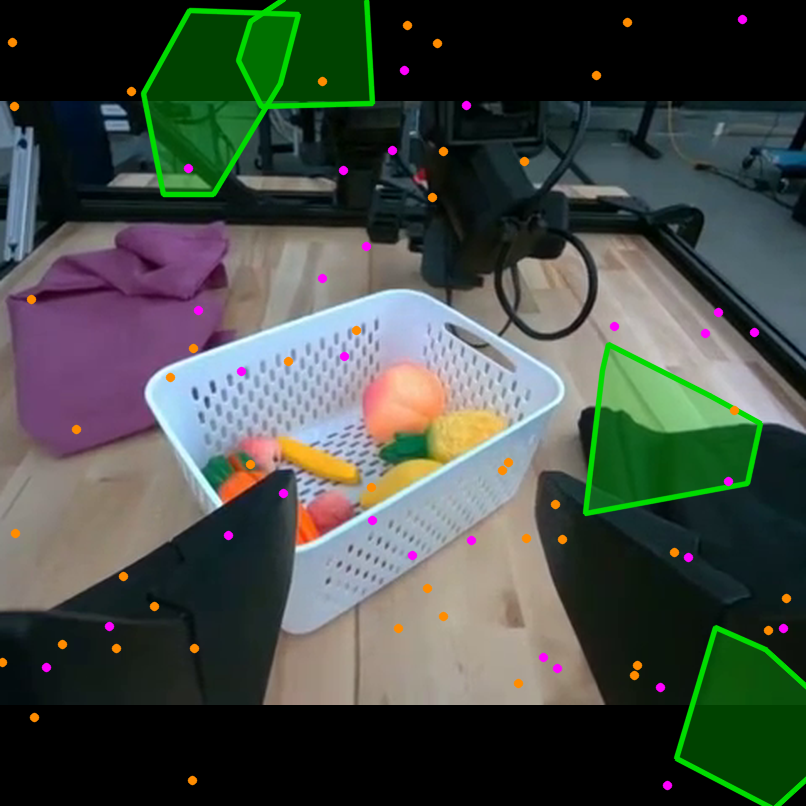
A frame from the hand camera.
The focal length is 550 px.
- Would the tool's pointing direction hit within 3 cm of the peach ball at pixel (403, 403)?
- no
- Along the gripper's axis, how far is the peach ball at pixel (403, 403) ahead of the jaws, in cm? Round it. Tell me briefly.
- About 23 cm along the axis.
